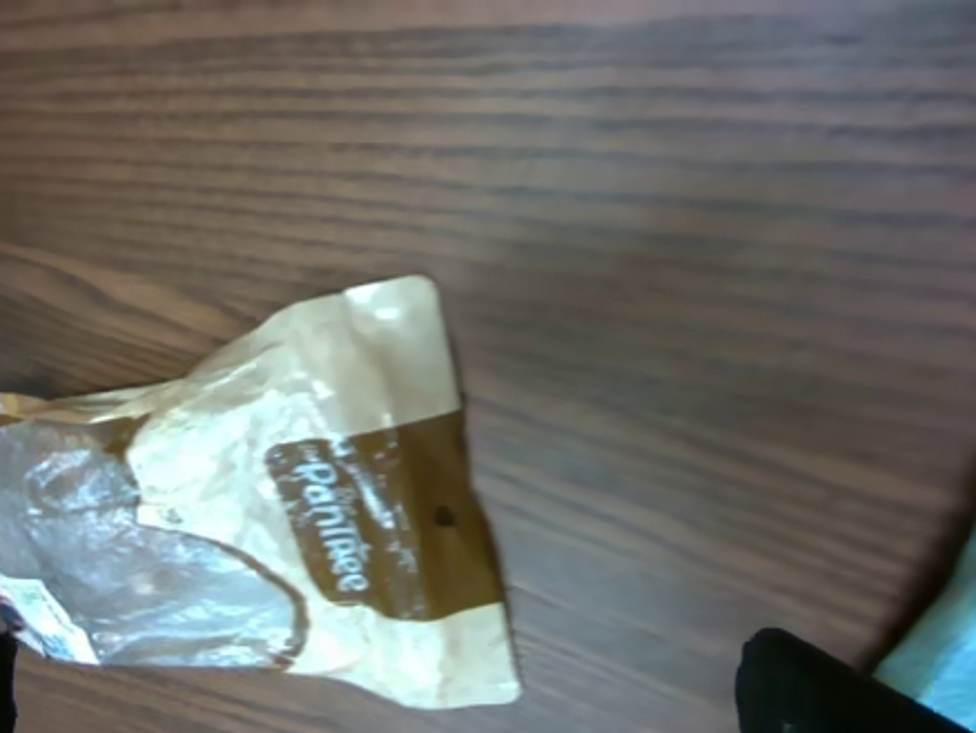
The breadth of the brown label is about 6.0 centimetres.
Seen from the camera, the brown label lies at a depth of 23.0 centimetres.
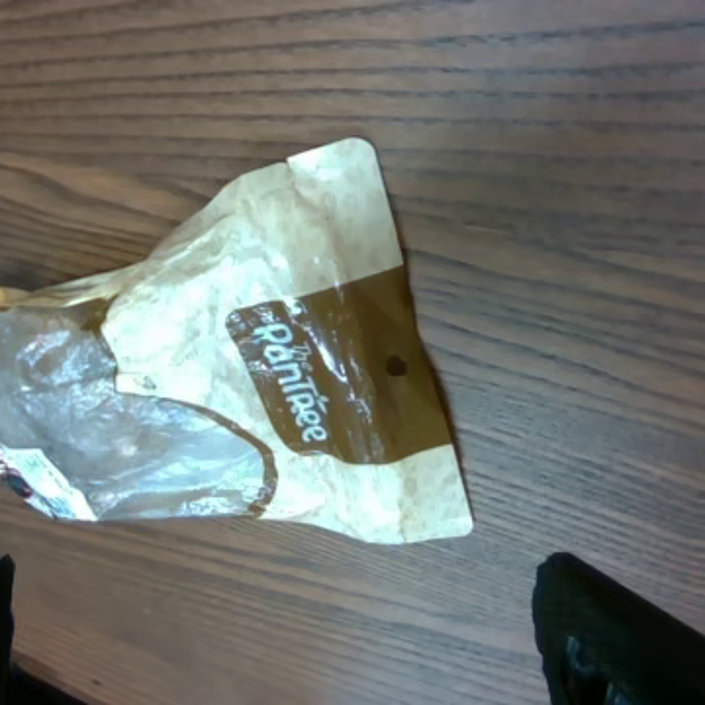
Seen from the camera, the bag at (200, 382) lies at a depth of 23.3 centimetres.
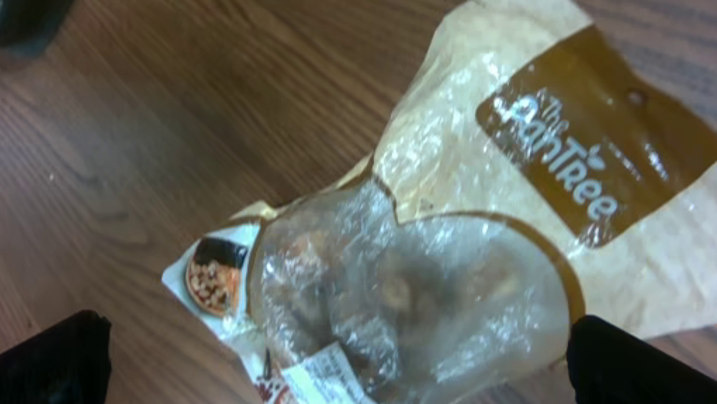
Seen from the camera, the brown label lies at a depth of 16.4 centimetres.
